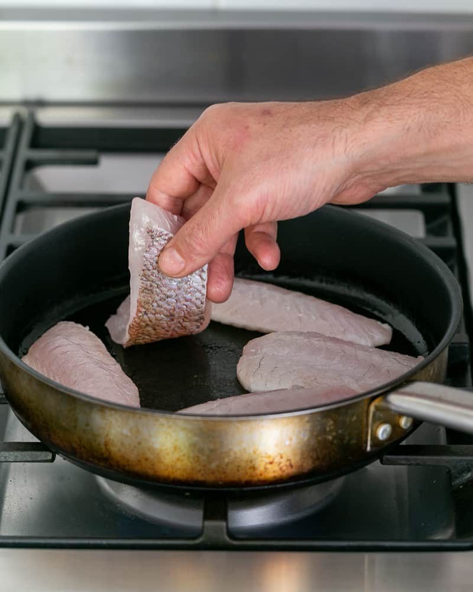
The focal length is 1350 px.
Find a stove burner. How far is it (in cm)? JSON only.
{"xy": [236, 508], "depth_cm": 79.5}
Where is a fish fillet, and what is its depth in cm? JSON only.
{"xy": [316, 363], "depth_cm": 87.8}
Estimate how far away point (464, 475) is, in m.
0.824
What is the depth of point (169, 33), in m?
1.132
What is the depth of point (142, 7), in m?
1.162
